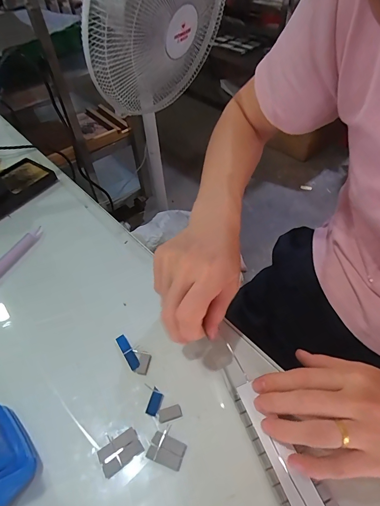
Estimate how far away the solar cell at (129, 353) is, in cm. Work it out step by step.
Opposite edges: (119, 336), (137, 369)
Real size ≈ 3.7 cm
Apparent size = √((137 - 119)² + (369 - 336)²) = 38 px
Focal length ≈ 310 px
Distance from the camera = focal length · real size / apparent size = 310 · 3.7 / 38 = 30.2 cm
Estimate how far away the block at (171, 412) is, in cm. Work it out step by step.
Opposite edges: (158, 417), (181, 410)
Real size ≈ 2.1 cm
Apparent size = √((181 - 158)² + (417 - 410)²) = 24 px
Distance from the camera = focal length · real size / apparent size = 310 · 2.1 / 24 = 27.1 cm
